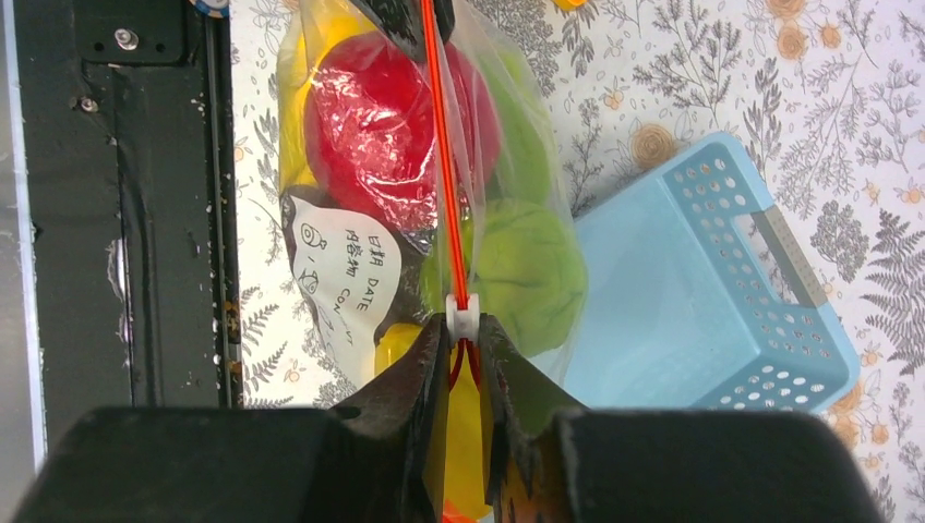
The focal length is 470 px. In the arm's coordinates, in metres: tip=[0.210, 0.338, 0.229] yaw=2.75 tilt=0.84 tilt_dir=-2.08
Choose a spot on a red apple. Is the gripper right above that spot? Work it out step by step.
Red apple: at (371, 144)
Spot straight below the gripper: (431, 279)
Gap right in the picture ≈ -0.029 m
Gap up in the picture ≈ 0.059 m
Picture right, in the arm's axes = (cos(yaw), sin(yaw)) = (cos(2.75), sin(2.75)) = (-0.924, 0.382)
Picture up, in the arm's axes = (-sin(yaw), cos(yaw)) = (-0.382, -0.924)
Move = gap right · picture right + gap up · picture up = -0.029 · (-0.924, 0.382) + 0.059 · (-0.382, -0.924) = (0.004, -0.066) m
New position = tip + move = (0.210, 0.338) + (0.004, -0.066) = (0.214, 0.272) m
Length of the move = √(0.004² + (-0.066)²) = 0.066 m
Lined up (within 0.02 m)? 0.066 ≥ 0.02, so no
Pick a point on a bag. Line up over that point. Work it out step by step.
Bag: at (361, 185)
Spot straight below the gripper: (431, 279)
Gap right in the picture ≈ -0.033 m
Gap up in the picture ≈ 0.046 m
Picture right, in the arm's axes = (cos(yaw), sin(yaw)) = (cos(2.75), sin(2.75)) = (-0.924, 0.382)
Picture up, in the arm's axes = (-sin(yaw), cos(yaw)) = (-0.382, -0.924)
Move = gap right · picture right + gap up · picture up = -0.033 · (-0.924, 0.382) + 0.046 · (-0.382, -0.924) = (0.013, -0.055) m
New position = tip + move = (0.210, 0.338) + (0.013, -0.055) = (0.223, 0.283) m
Length of the move = √(0.013² + (-0.055)²) = 0.057 m
Lined up before the move (within 0.02 m)? 0.057 ≥ 0.02, so no
